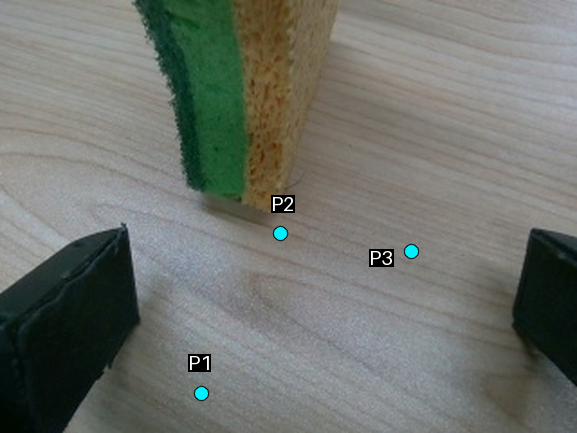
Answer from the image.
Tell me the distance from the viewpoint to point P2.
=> ~0.105 m
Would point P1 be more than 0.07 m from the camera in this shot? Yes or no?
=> Yes
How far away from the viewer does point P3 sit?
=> ~0.103 m
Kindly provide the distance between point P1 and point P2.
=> ~0.043 m
